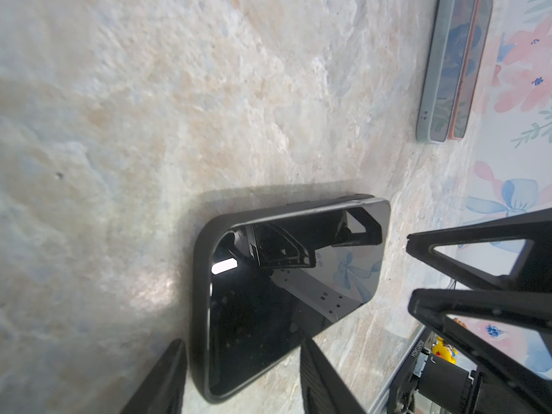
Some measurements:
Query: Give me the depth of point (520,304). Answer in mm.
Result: 120
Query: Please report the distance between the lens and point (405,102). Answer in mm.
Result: 223
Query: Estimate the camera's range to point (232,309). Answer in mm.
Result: 96
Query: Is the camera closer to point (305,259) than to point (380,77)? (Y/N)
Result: Y.
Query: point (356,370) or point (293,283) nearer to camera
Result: point (293,283)
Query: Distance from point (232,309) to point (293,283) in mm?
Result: 38
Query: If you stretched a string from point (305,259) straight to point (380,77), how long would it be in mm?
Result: 131
